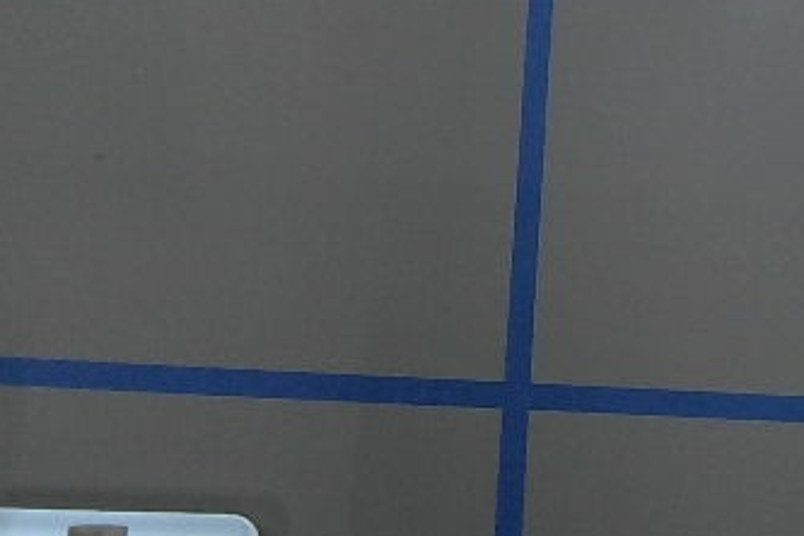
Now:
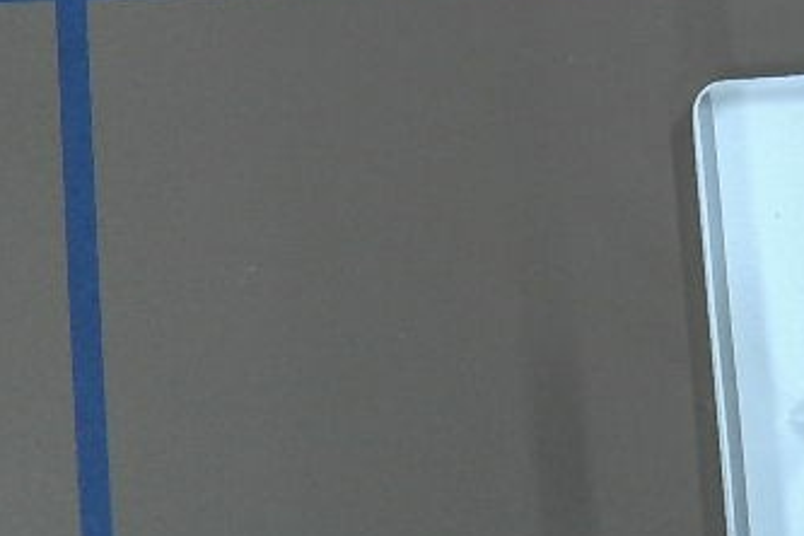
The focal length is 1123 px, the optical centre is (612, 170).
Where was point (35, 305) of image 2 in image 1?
out of view
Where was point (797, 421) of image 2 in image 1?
out of view
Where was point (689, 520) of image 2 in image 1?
out of view
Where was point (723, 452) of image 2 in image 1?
out of view
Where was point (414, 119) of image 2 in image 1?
out of view
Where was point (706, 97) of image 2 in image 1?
out of view
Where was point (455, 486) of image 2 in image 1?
out of view
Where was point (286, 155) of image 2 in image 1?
out of view
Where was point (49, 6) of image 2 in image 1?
out of view
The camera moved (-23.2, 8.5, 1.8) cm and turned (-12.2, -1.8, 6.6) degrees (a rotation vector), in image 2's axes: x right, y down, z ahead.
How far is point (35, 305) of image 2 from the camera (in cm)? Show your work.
In image 1: out of view, so can't triangulate
Estimated depth ~ 37.4 cm
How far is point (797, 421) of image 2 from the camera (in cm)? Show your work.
In image 1: out of view, so can't triangulate
Estimated depth ~ 39.1 cm
